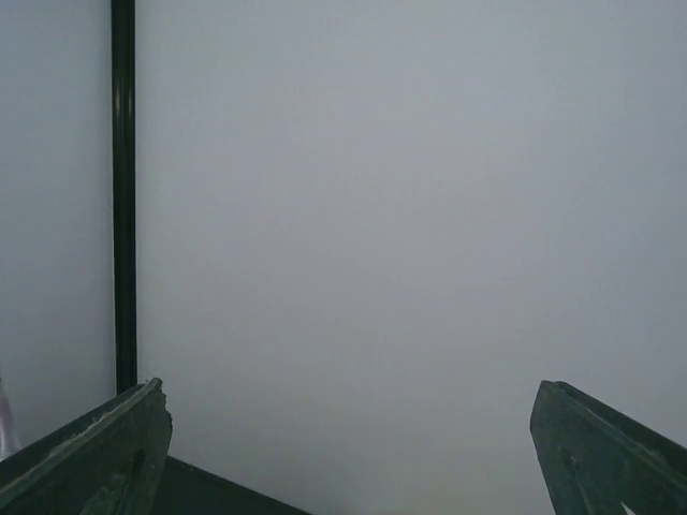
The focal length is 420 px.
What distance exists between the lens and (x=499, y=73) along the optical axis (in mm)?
546

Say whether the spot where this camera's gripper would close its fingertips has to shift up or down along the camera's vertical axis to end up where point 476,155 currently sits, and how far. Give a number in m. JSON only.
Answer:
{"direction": "up", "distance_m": 0.175}

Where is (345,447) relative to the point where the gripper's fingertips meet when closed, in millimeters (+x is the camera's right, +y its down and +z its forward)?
(7, 289, 617)

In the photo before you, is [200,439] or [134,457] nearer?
[134,457]

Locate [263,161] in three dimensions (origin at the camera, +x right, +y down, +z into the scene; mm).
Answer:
(-125, -161, 696)

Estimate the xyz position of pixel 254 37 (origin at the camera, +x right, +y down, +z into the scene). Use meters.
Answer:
(-0.135, -0.357, 0.670)

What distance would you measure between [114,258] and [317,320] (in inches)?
17.63

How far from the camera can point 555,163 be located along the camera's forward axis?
0.536 metres

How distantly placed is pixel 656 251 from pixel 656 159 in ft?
0.364

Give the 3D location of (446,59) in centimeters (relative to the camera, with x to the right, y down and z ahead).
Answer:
(14.5, -27.1, 56.8)

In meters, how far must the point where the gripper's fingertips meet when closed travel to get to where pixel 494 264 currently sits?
0.531

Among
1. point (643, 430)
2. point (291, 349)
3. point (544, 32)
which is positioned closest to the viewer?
point (643, 430)

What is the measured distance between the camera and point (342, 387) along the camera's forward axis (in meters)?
0.698

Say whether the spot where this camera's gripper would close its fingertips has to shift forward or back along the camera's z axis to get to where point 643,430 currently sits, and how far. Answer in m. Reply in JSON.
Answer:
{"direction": "back", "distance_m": 0.026}

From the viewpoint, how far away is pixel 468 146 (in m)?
0.573

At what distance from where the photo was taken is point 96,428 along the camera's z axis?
0.236ft

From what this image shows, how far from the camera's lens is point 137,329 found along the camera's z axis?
869 mm

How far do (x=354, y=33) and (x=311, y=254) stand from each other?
33.8cm

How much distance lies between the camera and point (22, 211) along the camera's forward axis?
67.0 centimetres

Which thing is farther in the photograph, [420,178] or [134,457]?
[420,178]

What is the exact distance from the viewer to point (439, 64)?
57.2cm

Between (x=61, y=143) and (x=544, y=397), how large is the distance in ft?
2.761

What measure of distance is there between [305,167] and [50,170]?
0.434 m

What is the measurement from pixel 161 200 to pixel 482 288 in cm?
59.6

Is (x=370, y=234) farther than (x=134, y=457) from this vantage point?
Yes

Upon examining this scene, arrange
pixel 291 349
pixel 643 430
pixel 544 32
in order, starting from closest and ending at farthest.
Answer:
pixel 643 430, pixel 544 32, pixel 291 349

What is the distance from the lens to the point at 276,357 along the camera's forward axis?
29.16 inches
